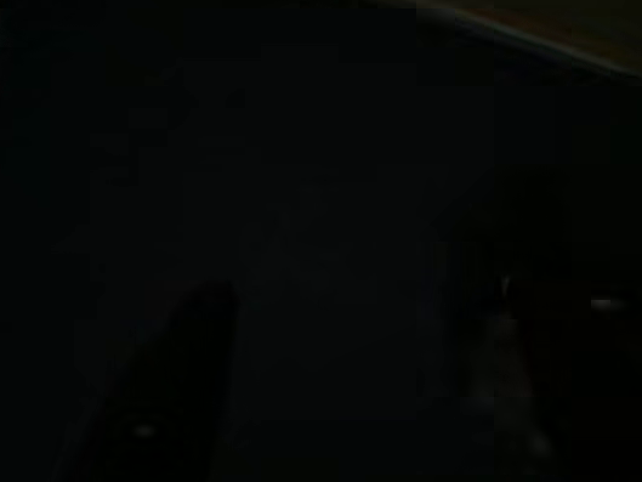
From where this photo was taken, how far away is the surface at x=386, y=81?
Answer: 60.9 centimetres
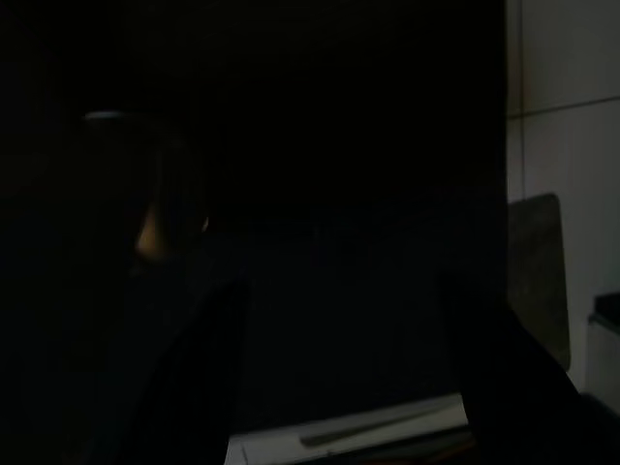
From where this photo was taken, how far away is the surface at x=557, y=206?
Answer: 69.5 centimetres
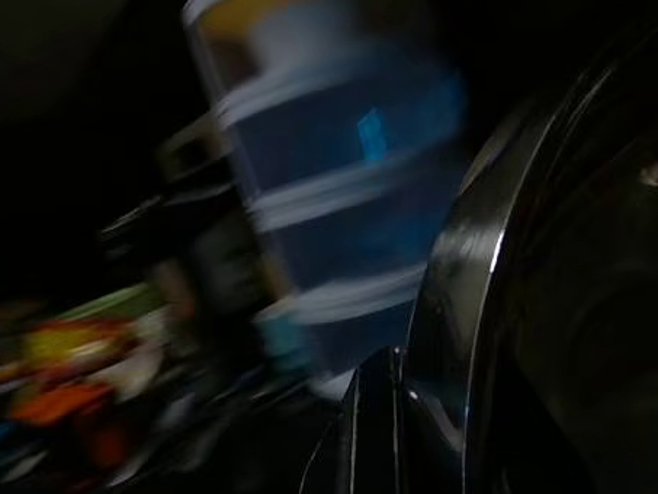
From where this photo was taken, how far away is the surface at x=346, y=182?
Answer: 52.1 centimetres
